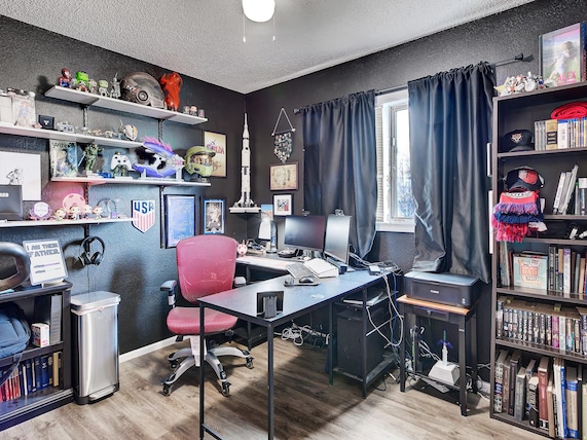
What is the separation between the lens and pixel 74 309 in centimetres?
246

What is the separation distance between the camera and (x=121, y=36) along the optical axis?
2733mm

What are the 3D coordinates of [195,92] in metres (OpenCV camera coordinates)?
(-1.01, -1.32, 3.61)

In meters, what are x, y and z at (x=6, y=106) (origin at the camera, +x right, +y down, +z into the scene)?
(-1.87, -0.74, 2.31)

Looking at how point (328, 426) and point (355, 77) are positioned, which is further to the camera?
point (355, 77)

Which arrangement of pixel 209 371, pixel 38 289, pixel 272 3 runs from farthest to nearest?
pixel 209 371
pixel 38 289
pixel 272 3

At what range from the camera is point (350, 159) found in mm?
3146

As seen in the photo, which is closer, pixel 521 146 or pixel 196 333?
pixel 521 146

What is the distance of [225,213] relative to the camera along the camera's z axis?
3.92m

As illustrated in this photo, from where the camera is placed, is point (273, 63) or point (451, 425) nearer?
point (451, 425)

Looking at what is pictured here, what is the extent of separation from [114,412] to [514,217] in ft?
9.21

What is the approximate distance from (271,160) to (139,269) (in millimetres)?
1761

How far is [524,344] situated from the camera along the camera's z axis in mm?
2076

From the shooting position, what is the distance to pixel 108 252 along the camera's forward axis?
2.98m

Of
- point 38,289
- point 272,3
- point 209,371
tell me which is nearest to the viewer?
point 272,3

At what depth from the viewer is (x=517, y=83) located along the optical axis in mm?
2090

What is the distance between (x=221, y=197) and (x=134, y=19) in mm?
1858

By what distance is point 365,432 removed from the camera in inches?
80.6

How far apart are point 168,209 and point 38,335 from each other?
1.44m

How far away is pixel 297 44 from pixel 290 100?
2.74ft

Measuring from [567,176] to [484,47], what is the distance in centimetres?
110

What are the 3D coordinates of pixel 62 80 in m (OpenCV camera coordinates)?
(-1.69, -1.02, 2.58)

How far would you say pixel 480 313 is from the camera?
8.23 ft
